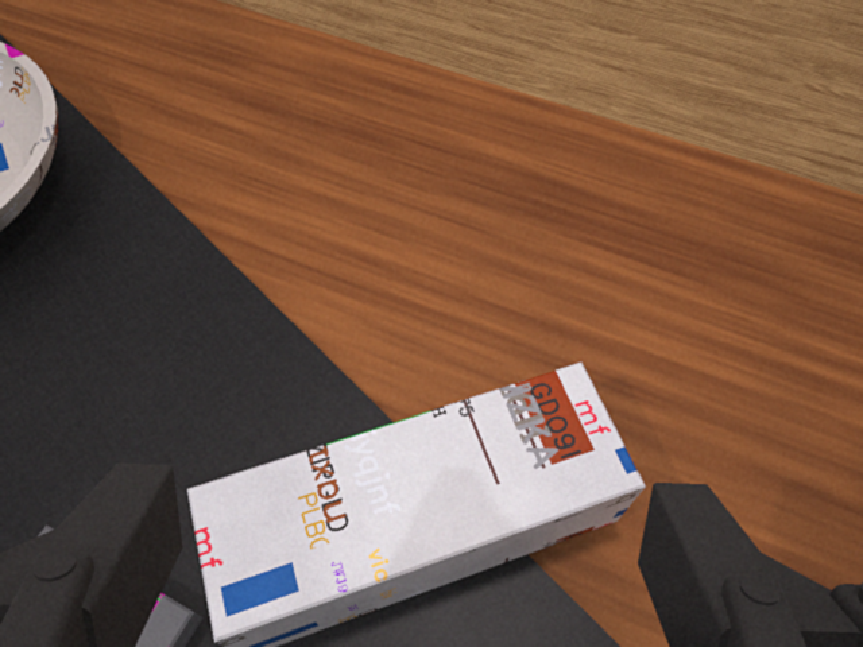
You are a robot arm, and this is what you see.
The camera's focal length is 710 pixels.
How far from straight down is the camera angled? Roughly 31°
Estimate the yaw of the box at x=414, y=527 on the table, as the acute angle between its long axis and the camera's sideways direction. Roughly 19°
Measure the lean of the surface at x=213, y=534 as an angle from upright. Roughly 90°
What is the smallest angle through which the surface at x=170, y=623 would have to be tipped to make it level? Roughly 0°
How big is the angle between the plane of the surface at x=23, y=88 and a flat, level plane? Roughly 57°
